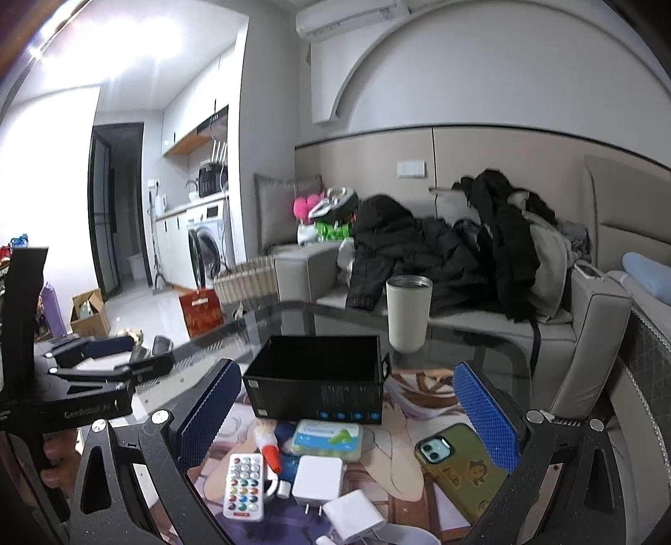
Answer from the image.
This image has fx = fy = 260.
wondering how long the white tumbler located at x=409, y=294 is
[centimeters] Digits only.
14.5
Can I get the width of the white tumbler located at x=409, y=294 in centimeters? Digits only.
7.3
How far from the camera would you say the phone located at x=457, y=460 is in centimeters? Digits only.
21.5
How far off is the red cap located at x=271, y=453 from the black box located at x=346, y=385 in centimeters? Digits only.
11.6
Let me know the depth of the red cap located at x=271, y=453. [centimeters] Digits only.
22.5
